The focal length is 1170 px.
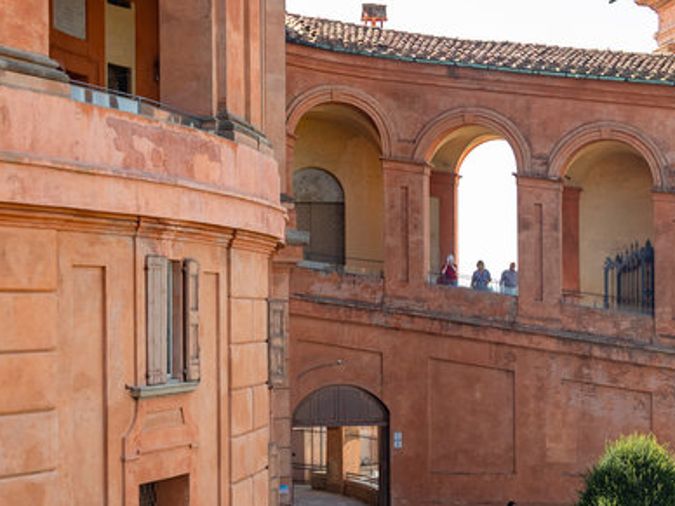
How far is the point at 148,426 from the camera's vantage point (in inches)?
457

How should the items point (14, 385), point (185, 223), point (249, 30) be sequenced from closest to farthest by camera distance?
1. point (14, 385)
2. point (185, 223)
3. point (249, 30)

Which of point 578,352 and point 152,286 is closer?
point 152,286

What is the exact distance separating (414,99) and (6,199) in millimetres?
17946

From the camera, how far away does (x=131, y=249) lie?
11.4 meters

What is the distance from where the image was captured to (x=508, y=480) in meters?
26.5

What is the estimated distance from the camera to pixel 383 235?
91.6 ft

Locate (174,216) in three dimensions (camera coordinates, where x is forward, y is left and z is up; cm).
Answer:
(1179, 161, 36)

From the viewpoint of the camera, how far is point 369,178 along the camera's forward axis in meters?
30.7

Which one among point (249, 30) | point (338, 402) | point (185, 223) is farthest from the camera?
point (338, 402)

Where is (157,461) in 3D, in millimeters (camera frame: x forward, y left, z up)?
(11728, 1786, -2082)

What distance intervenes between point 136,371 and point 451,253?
20.7 metres

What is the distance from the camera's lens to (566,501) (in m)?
26.2

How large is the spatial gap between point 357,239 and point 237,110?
664 inches

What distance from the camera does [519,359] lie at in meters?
26.6

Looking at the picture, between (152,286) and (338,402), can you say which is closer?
(152,286)

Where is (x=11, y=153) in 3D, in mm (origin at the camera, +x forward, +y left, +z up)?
(9976, 2716, 823)

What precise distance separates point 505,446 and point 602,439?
2.22m

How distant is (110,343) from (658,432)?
58.8ft

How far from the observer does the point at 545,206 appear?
27189 millimetres

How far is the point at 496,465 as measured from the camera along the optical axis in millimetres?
26548

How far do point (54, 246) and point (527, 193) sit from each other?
59.6 ft

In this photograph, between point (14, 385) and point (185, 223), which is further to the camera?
point (185, 223)
